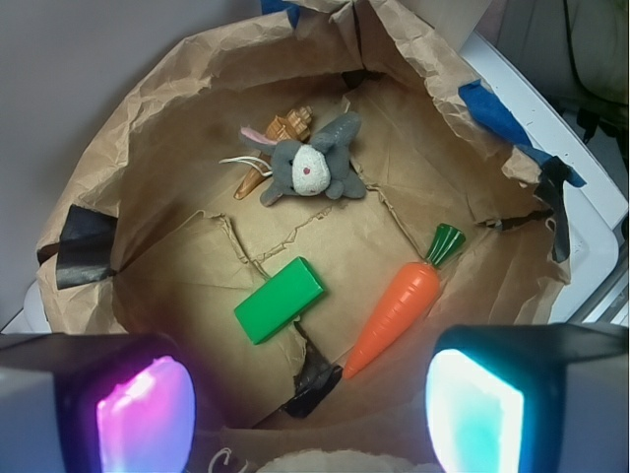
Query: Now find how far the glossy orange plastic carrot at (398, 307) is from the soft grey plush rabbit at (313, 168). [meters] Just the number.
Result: 0.109
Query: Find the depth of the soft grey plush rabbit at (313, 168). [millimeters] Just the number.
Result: 204
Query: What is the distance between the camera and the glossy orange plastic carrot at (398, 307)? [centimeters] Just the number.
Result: 22.0
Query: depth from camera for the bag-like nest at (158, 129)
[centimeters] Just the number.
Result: 18.6
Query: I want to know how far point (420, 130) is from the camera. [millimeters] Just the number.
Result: 250
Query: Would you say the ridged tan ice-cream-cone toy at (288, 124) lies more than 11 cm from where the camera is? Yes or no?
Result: yes
